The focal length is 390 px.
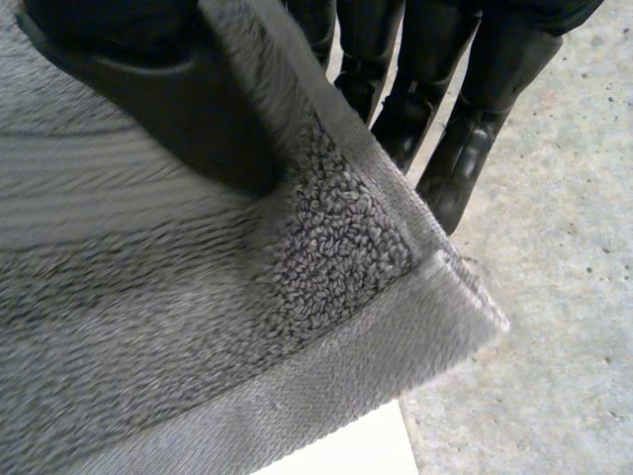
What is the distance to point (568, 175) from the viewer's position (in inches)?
17.69

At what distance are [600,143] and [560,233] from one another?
10.9cm

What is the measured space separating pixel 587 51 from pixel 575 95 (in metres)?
0.051

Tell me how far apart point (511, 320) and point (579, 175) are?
185 mm

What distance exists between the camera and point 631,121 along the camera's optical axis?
0.427m

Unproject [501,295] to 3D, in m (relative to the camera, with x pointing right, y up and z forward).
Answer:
(0.230, -0.074, 0.472)

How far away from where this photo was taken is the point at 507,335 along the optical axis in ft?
1.531

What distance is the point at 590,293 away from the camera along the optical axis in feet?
1.425

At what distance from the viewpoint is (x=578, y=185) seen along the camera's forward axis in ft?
1.458

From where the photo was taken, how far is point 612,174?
1.416 feet

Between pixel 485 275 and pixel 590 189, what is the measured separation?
0.151 metres

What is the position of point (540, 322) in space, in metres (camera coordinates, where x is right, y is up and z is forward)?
(0.267, -0.103, 0.454)

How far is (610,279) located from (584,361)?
3.80 inches

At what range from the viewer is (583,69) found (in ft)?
1.473

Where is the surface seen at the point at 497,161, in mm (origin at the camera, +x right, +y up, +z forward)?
(229, 90, 482)

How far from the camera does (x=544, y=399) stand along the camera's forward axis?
448mm

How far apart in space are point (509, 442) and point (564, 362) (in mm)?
116

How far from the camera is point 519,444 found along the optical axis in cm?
45.5
